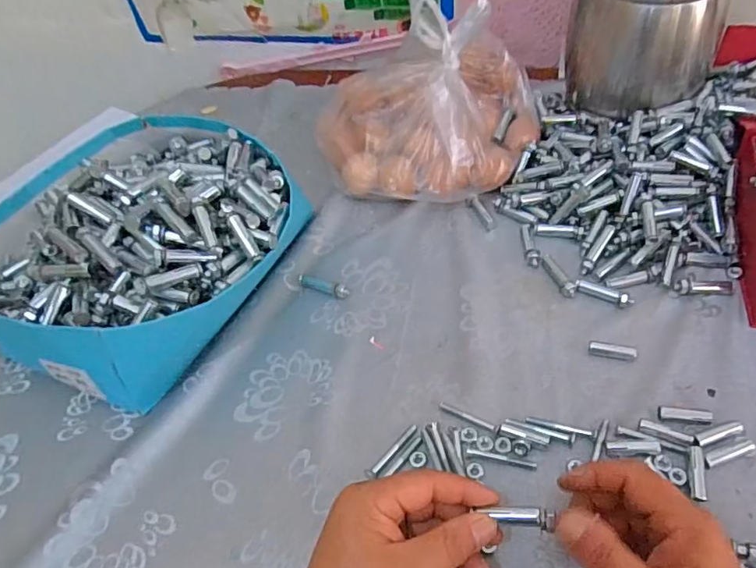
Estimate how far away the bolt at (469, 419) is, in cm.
43.6
